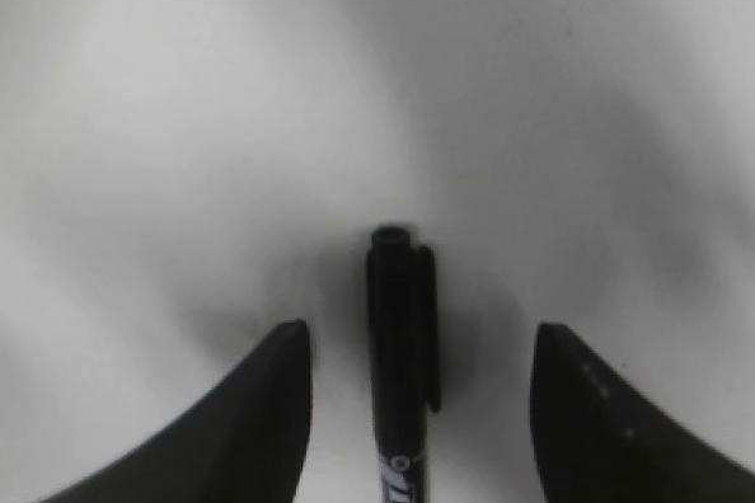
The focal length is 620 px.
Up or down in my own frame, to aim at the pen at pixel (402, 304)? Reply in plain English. Up from the camera's view.
